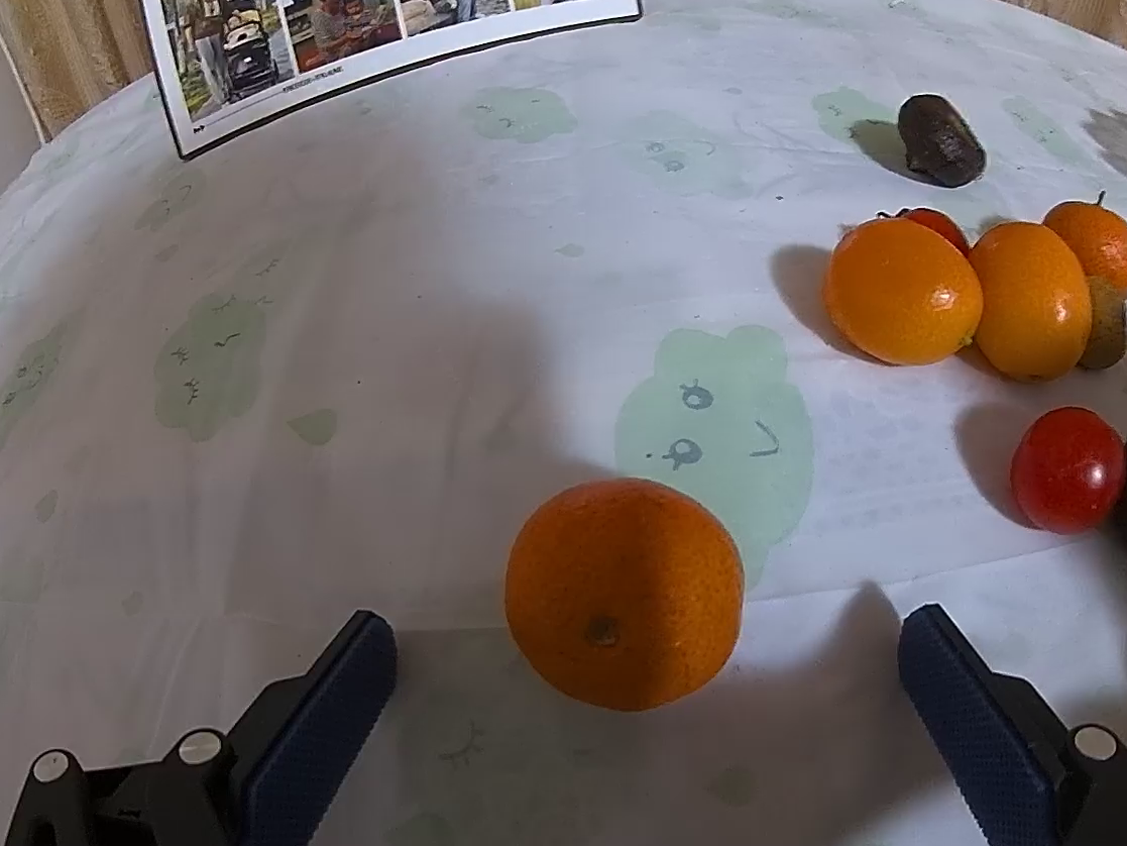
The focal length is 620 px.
Operator: For someone standing across from the camera and looking straight back at it, is the mandarin at 623,588 to the right or left of the red tomato at 1071,455?
Robot: Right
Operator: If x runs from the photo's left edge rightward, is the red tomato at 1071,455's x minus the mandarin at 623,588's x positive?
Robot: Yes
